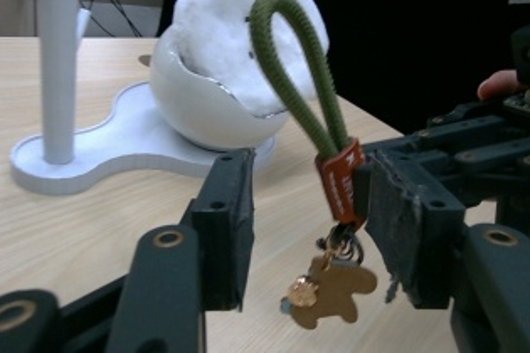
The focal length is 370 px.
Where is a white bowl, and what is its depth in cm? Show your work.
Location: (201, 108)
Endpoints: (150, 67), (262, 142)
Size in the image = √((262 - 150)² + (142 - 67)²) = 135 px
Real size ≈ 11.0 cm
Distance = focal length × real size / size in the image = 370 × 11.0 / 135 = 30.1 cm
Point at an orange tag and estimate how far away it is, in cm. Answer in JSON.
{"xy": [337, 167], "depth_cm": 14.3}
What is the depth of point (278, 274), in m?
0.260
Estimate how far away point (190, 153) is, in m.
0.319
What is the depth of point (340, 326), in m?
0.242
